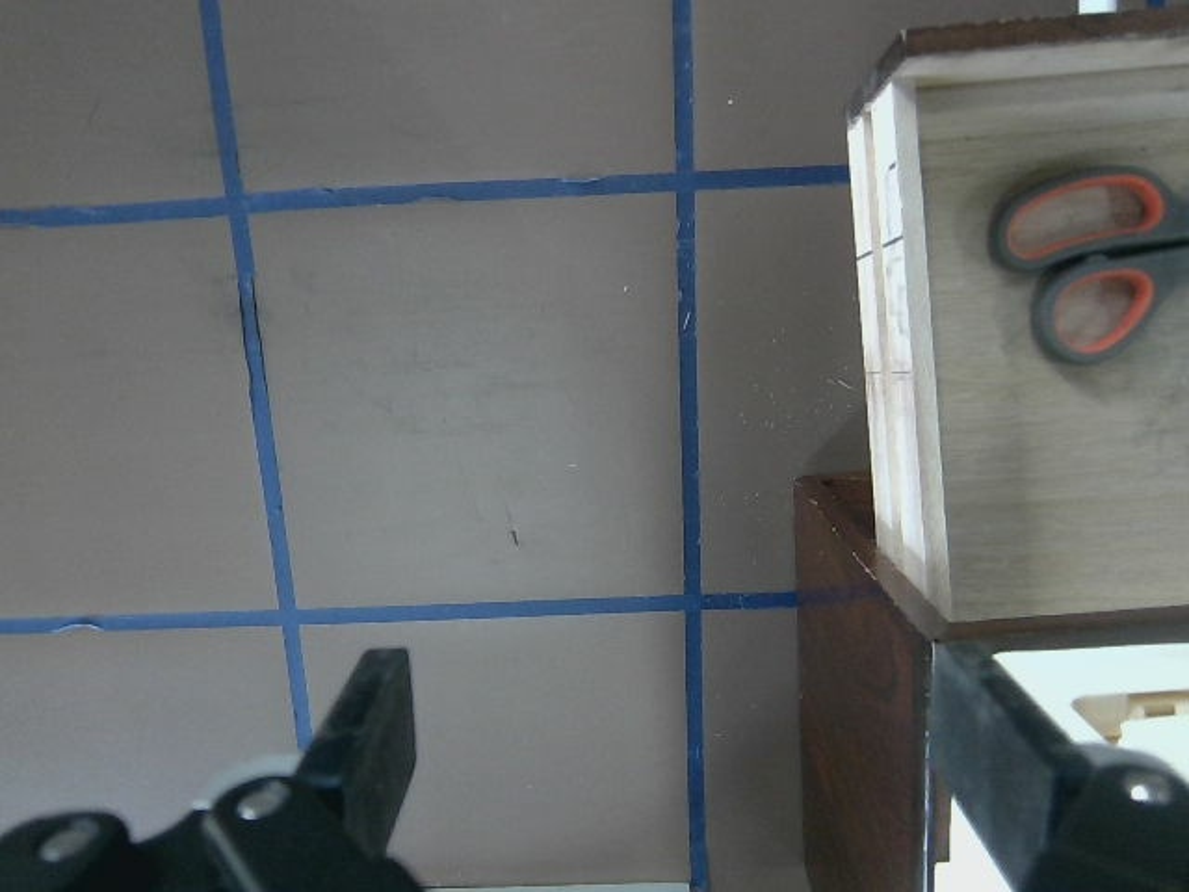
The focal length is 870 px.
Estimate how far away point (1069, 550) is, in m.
0.36
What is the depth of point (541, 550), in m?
0.49
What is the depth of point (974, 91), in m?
0.32
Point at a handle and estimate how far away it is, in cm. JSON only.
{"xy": [1100, 209], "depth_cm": 35.5}
